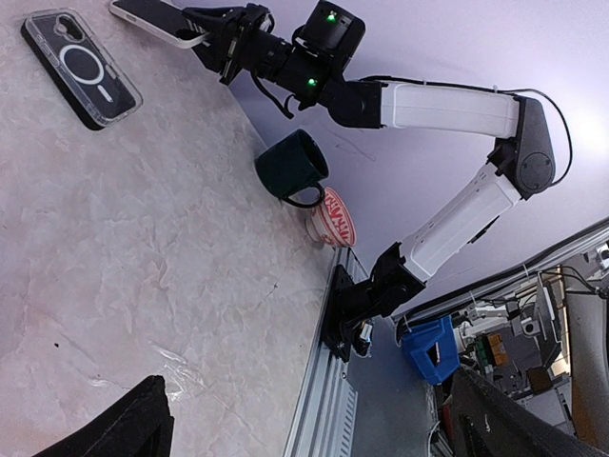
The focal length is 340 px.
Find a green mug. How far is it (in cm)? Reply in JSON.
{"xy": [292, 166], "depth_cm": 49.9}
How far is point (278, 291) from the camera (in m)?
0.429
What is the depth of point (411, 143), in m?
0.623
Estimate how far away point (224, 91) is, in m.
0.540
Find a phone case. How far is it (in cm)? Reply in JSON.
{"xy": [98, 90], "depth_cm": 26.2}
